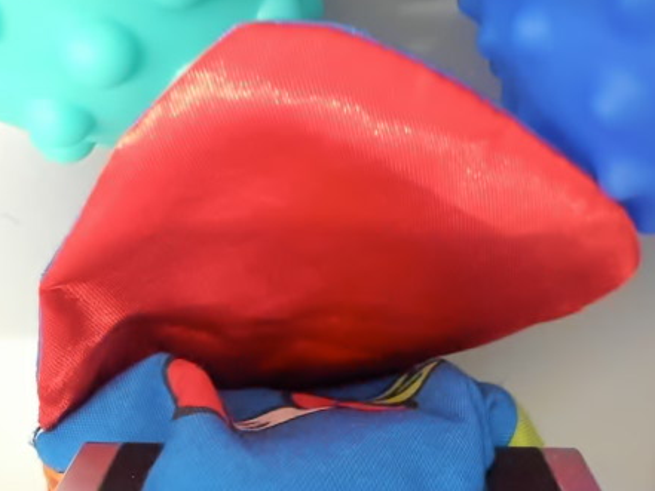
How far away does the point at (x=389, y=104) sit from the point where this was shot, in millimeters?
Depth: 79 mm.
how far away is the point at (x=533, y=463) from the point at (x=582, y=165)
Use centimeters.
I get 4.4 cm.
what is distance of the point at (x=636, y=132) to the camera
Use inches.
I'd estimate 3.2 in.
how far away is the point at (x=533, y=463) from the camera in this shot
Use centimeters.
It's roughly 10.6 cm from the lens.
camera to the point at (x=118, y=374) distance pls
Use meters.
0.121 m from the camera.
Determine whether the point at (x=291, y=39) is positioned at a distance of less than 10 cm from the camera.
Yes
